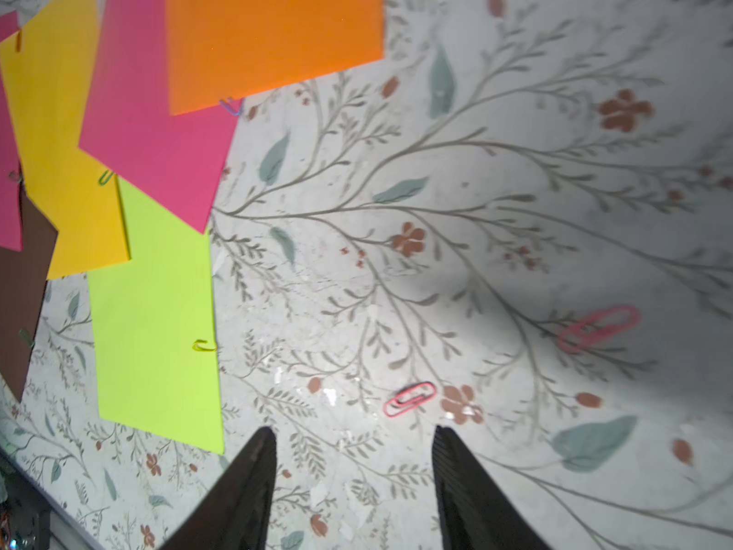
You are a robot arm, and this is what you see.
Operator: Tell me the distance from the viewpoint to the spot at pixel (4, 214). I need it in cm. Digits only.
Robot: 30.6
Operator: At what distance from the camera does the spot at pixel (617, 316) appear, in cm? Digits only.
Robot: 12.0
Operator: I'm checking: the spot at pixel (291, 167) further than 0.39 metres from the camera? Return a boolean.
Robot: False
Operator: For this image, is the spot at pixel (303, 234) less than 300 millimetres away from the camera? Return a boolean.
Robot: True
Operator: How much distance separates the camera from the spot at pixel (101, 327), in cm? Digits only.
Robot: 25.4
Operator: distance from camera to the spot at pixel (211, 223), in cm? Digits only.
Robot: 19.6
